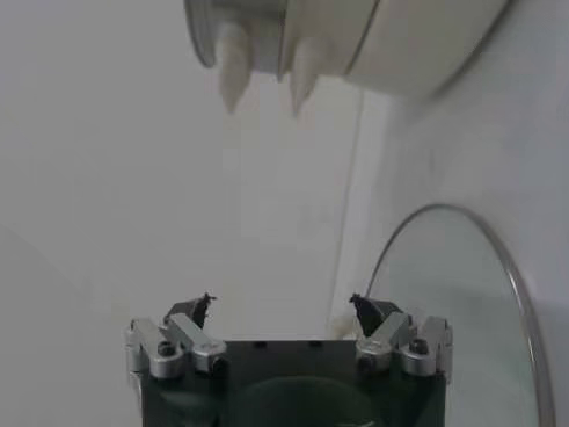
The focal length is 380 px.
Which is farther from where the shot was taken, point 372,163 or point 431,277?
point 372,163

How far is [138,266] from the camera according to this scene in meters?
0.61

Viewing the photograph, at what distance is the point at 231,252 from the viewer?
63.8 centimetres

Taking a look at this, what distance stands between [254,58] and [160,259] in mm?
418

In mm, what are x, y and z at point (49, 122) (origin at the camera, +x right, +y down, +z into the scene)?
(-394, -152, 614)

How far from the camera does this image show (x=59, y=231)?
1.966 feet

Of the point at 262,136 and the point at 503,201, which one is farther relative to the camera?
the point at 262,136

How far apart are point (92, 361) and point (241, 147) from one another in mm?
426

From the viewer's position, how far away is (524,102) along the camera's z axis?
8.89 inches

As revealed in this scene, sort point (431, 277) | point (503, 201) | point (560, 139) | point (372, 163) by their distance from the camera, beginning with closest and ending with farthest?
point (560, 139), point (503, 201), point (431, 277), point (372, 163)

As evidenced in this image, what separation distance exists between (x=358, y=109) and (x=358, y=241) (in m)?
0.25

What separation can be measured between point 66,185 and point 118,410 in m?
0.38

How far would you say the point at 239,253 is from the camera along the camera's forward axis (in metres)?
0.64

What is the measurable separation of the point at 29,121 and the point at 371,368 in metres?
0.69

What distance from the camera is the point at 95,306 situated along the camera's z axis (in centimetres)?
59.8

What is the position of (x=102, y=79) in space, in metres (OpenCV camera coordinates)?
(-0.311, -0.228, 0.634)

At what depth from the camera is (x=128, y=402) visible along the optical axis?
23.67 inches

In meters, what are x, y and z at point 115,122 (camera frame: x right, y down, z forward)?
(-0.286, -0.154, 0.629)

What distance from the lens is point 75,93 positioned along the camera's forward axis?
0.63m

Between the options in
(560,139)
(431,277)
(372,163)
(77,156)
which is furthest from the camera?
(77,156)

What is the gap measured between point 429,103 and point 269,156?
33.5 cm

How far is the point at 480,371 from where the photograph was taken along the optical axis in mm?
222
